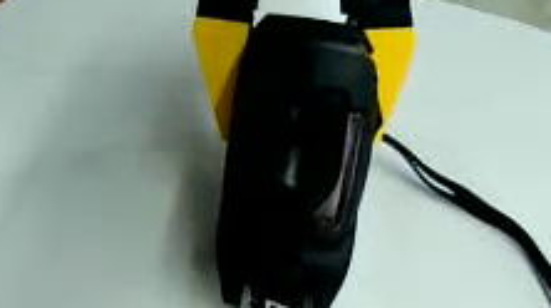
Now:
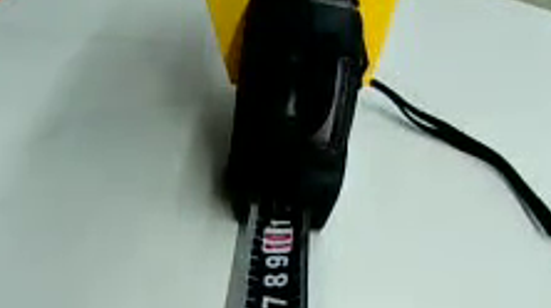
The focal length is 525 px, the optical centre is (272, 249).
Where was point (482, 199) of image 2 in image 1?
[498, 270]
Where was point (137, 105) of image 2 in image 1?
[122, 154]
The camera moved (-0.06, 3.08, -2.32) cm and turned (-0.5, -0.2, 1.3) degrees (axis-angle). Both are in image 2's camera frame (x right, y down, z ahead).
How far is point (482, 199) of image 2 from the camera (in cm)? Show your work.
Match in image 1: (498, 270)
Lens distortion: too large to triangulate
Depth: about 24.6 cm
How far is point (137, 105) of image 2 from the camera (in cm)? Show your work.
Match in image 1: (122, 154)
Lens distortion: too large to triangulate
Depth: about 27.0 cm
